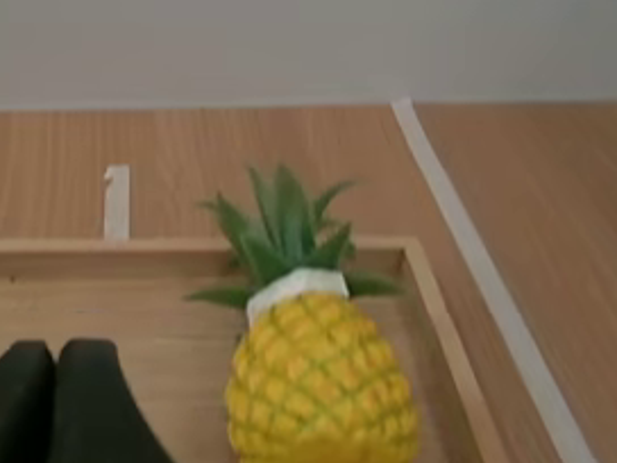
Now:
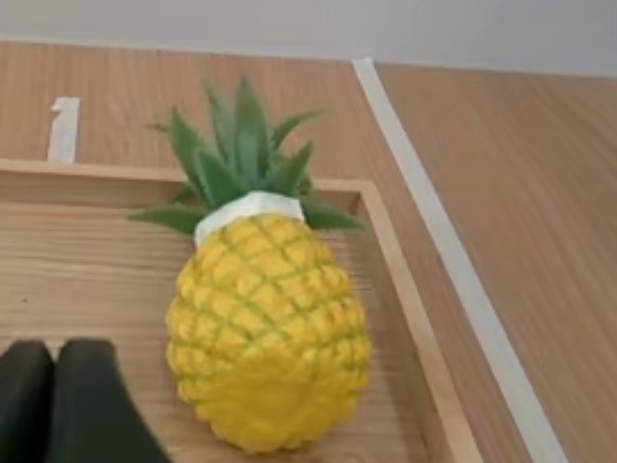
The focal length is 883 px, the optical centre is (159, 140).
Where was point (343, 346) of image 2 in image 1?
[391, 422]
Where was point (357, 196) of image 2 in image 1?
[400, 253]
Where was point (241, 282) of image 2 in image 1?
[291, 367]
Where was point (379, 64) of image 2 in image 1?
[418, 104]
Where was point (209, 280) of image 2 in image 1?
[262, 364]
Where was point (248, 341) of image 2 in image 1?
[301, 425]
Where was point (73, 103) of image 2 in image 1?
[124, 170]
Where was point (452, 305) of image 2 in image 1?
[500, 354]
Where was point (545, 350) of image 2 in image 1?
[594, 396]
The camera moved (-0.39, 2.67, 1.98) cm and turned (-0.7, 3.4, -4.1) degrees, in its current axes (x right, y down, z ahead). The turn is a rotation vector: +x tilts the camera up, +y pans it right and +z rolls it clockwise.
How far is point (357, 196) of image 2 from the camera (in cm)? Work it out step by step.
In image 1: (400, 253)
Lens distortion: small
Corrected for the turn = (400, 253) rotated by (0.7, -3.4, 4.1) degrees = (336, 255)
Parallax in y = 255 - 196 = 59 px
Pixels from centre = 255 - 140 = 115 px
Depth = (focal length · move down - pixels from centre · move ahead) / parallax = (883 · 2.67 - 115 · 1.98) / 59 = (2357.61 - 227.7) / 59 = 2129.91 / 59 = 36.1 cm
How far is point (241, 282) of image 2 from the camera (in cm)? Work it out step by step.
In image 1: (291, 367)
Lens distortion: small
Corrected for the turn = (291, 367) rotated by (0.7, -3.4, 4.1) degrees = (222, 361)
Parallax in y = 361 - 282 = 79 px
Pixels from centre = 361 - 140 = 221 px
Depth = (focal length · move down - pixels from centre · move ahead) / parallax = (883 · 2.67 - 221 · 1.98) / 79 = (2357.61 - 437.58) / 79 = 1920.03 / 79 = 24.3 cm
